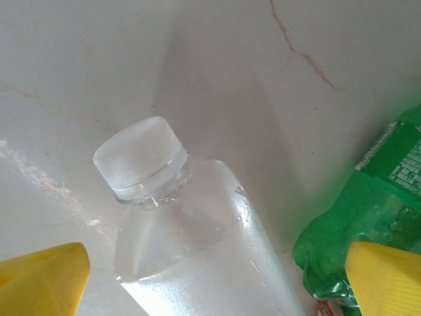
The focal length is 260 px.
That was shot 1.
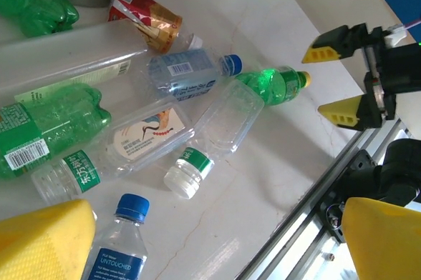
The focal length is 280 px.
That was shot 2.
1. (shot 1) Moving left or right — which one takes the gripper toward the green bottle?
right
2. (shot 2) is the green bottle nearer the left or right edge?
left
